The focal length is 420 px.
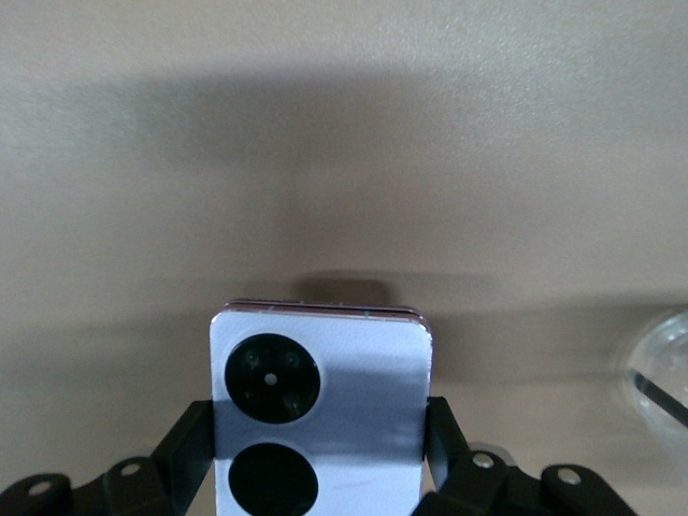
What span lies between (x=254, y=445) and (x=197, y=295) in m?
0.070

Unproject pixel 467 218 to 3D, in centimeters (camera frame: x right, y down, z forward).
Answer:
(4.7, -1.6, 16.1)

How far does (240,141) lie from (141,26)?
5.0 centimetres

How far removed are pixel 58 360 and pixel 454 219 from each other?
193mm

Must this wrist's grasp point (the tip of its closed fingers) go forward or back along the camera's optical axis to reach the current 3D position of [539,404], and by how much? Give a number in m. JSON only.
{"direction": "forward", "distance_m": 0.026}

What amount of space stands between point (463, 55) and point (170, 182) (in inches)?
4.65

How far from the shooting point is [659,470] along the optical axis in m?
0.198

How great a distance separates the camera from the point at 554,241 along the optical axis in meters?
0.162

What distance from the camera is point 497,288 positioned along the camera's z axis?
17.1cm

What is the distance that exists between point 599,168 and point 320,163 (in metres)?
0.102

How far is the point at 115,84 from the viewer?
0.496 feet

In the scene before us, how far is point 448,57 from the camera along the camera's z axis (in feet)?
0.463

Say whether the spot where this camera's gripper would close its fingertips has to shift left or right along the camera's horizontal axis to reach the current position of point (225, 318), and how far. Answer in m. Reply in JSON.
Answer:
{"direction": "left", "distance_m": 0.029}

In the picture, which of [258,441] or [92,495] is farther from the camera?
[258,441]

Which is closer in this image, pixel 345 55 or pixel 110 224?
pixel 345 55

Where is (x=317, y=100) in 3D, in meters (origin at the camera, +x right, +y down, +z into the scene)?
(-0.010, -0.057, 0.149)

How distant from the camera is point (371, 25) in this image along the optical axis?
139mm

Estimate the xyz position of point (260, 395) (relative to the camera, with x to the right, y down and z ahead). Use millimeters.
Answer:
(-29, 45, 138)

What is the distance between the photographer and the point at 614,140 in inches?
5.80

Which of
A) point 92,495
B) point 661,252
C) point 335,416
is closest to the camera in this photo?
point 92,495

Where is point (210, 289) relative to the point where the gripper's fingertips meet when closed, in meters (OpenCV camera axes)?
(-0.048, -0.047, 0.015)

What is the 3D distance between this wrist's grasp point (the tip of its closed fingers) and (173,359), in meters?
0.076

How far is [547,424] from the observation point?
193 millimetres

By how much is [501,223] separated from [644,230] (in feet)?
0.179

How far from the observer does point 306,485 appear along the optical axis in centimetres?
14.2

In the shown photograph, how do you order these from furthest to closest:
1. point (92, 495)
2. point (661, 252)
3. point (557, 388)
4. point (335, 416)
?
point (557, 388) > point (661, 252) > point (335, 416) > point (92, 495)
